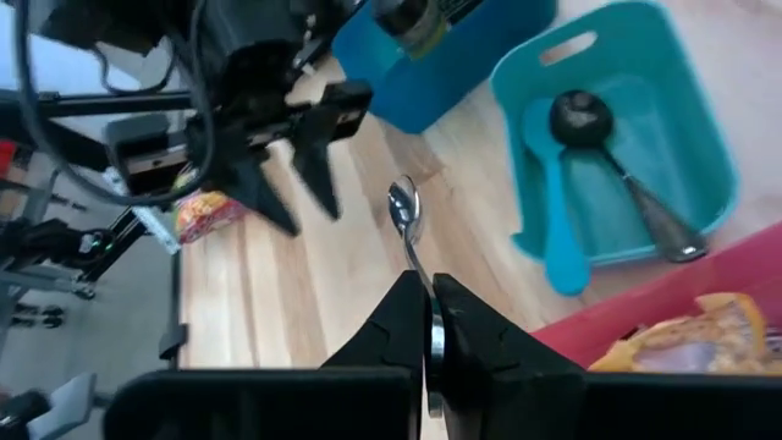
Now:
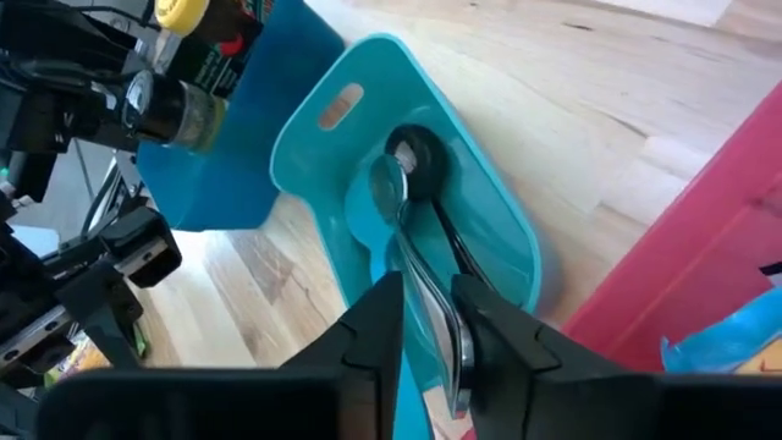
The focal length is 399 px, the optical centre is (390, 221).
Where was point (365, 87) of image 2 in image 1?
[598, 40]
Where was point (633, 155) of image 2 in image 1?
out of view
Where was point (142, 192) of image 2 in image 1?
[304, 67]
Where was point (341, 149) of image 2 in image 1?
[542, 85]
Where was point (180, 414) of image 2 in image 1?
on the gripper
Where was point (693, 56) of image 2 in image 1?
out of view
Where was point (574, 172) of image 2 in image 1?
[752, 165]
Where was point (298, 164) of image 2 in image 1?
[508, 82]
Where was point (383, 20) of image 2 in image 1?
out of view
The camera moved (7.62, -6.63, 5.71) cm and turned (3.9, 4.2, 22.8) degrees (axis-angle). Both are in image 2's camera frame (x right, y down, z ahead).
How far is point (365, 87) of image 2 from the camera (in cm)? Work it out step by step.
Match in image 1: (598, 40)
Lens distortion: small
Without the rotation = (598, 40) rotated by (-3.9, -4.2, -22.8) degrees = (482, 19)
Disparity in x = 482 - 365 = 117 px
Pixels from centre = 482 - 390 = 92 px
Depth = (focal length * move right - pixels from centre * move ahead) / disparity = (399 * 7.62 - 92 * 5.71) / 117 = (3040.38 - 525.32) / 117 = 2515.06 / 117 = 21.5 cm
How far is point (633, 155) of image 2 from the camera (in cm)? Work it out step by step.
Match in image 1: out of view, so can't triangulate
Depth ~ 16.5 cm
